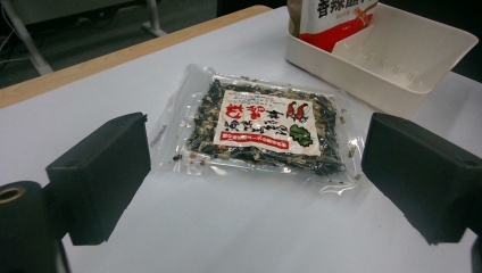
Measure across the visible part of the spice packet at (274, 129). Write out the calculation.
Actual span: about 25.0 cm
Opposite edges: (162, 116), (360, 140)
Span in pixels = sqrt((360 - 162)^2 + (140 - 116)^2) = 199 px
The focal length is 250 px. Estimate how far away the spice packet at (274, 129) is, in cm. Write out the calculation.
Distance = focal length * actual span / span in pixels = 250 * 25.0 / 199 = 31.4 cm
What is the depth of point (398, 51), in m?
0.411
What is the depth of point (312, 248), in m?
0.219
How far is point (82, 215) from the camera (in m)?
0.062
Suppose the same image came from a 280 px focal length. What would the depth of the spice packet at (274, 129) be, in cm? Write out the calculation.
Distance = focal length * actual span / span in pixels = 280 * 25.0 / 199 = 35.2 cm
